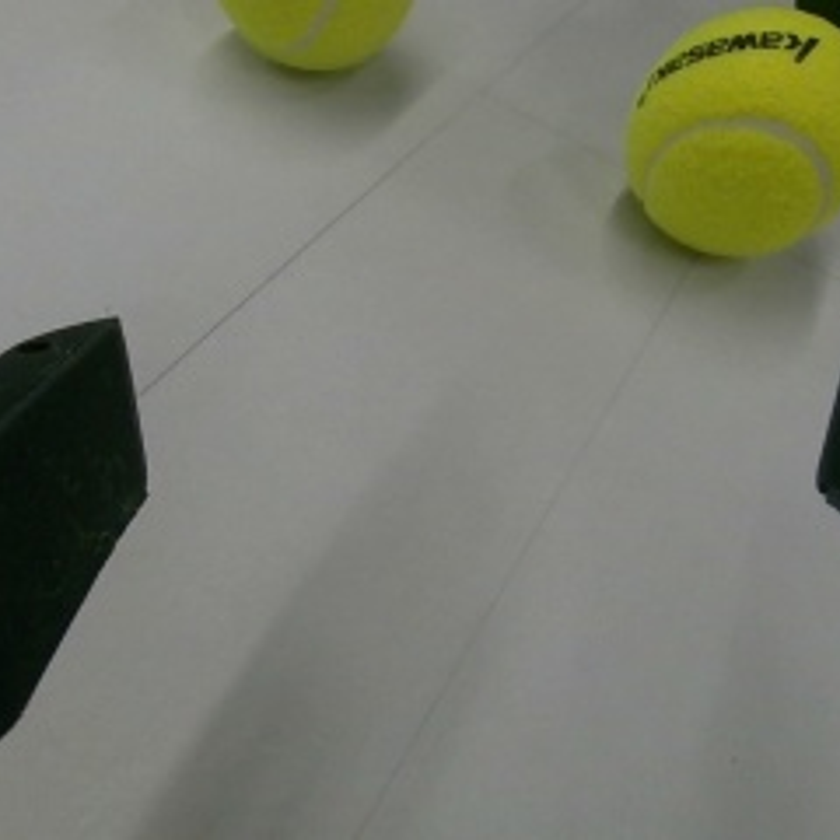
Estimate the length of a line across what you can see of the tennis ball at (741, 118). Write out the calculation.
Real size ≈ 6.2 cm
Edge pixels: (672, 48), (835, 212)
Size in the image = sqrt((835 - 672)^2 + (212 - 48)^2) = 231 px
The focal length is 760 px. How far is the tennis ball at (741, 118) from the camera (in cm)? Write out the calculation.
Depth = focal length * real size / size in the image = 760 * 6.2 / 231 = 20.4 cm
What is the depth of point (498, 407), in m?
0.189
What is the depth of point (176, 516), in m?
0.158
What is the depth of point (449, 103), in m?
0.258
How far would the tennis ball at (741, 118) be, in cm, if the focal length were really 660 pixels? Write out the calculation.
Depth = focal length * real size / size in the image = 660 * 6.2 / 231 = 17.7 cm
